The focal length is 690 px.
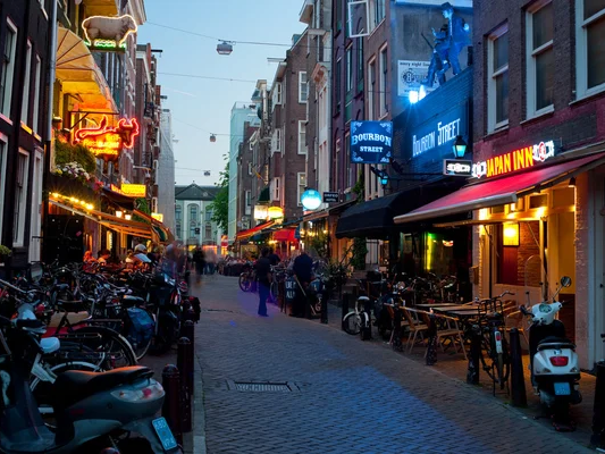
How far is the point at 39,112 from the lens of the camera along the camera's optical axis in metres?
16.5

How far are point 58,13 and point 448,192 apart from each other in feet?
38.7

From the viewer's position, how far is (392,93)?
20.8 meters

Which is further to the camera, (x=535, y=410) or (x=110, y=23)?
(x=110, y=23)

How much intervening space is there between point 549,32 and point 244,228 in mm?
65346

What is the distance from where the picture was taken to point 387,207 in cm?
1591

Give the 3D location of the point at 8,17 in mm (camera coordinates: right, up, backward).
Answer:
(-5635, 4015, -13241)

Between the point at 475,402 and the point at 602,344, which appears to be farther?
the point at 602,344

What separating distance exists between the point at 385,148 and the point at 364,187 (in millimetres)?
5495

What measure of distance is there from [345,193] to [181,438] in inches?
870

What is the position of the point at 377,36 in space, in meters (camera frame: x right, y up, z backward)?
(2.46, 6.24, -22.44)

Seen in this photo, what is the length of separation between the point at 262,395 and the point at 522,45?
316 inches

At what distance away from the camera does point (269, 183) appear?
51707 millimetres

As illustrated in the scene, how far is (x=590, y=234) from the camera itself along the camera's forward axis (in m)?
10.0

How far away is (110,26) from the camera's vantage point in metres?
21.5

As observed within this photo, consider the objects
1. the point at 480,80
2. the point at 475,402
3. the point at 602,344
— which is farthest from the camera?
the point at 480,80

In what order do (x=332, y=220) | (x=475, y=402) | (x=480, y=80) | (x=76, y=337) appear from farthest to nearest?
1. (x=332, y=220)
2. (x=480, y=80)
3. (x=475, y=402)
4. (x=76, y=337)

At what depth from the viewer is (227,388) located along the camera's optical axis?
8.69 m

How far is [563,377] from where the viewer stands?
6966mm

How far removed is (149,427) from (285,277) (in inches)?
623

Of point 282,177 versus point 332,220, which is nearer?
point 332,220

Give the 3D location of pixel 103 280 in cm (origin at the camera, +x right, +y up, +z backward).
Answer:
(-338, -92, -1172)

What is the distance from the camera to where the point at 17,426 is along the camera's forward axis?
15.4 feet
